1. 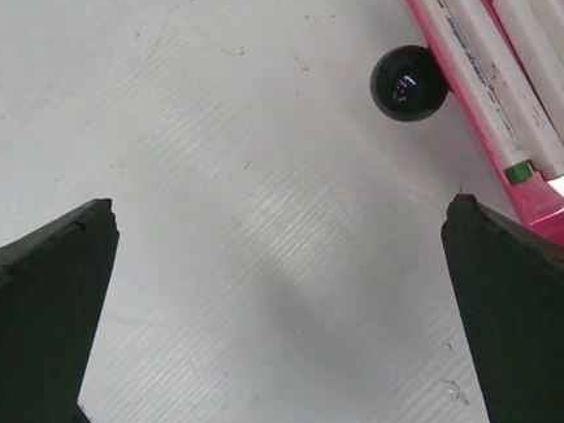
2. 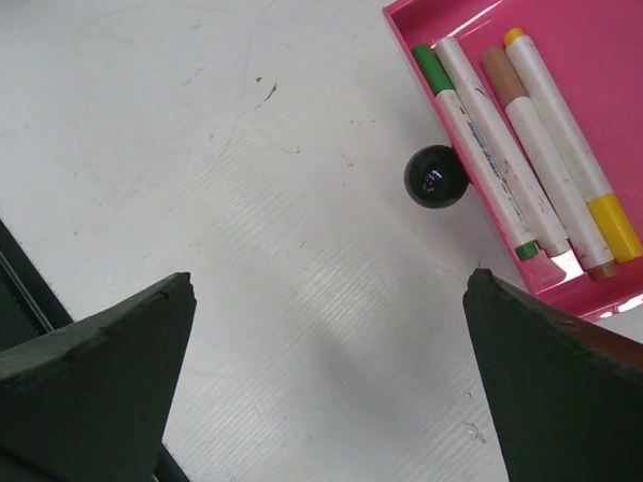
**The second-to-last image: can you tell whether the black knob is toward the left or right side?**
Right.

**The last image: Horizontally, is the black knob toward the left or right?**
Right.

